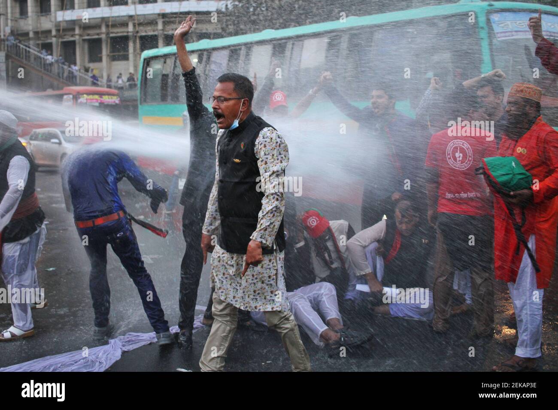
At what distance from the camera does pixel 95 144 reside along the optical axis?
3867mm

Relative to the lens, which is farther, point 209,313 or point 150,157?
point 150,157

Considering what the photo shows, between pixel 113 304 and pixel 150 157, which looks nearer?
pixel 113 304

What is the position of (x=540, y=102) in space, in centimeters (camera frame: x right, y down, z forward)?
(166, -65, 335)

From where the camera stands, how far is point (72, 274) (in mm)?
5285

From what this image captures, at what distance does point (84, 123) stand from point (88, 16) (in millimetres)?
4242

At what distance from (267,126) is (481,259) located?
1921 mm

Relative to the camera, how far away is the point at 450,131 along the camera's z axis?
3814mm

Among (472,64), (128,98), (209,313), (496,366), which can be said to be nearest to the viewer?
(496,366)

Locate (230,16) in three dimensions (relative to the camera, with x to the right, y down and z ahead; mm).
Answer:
(-1006, -3897, 10898)

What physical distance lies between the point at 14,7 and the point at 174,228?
347 cm

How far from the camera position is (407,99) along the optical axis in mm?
6008

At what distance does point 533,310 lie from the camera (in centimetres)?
331

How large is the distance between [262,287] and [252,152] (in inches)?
28.6

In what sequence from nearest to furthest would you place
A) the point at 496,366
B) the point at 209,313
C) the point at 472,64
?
the point at 496,366
the point at 209,313
the point at 472,64

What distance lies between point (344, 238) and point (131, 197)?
429 cm

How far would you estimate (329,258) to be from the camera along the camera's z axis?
4.13 m

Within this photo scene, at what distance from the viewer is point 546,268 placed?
10.9ft

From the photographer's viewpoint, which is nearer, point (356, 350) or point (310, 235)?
point (356, 350)

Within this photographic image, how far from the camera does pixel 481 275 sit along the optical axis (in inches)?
148

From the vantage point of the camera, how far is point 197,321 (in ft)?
13.7

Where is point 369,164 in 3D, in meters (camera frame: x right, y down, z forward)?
(0.92, -0.41, 5.35)

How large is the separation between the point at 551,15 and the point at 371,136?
245 centimetres
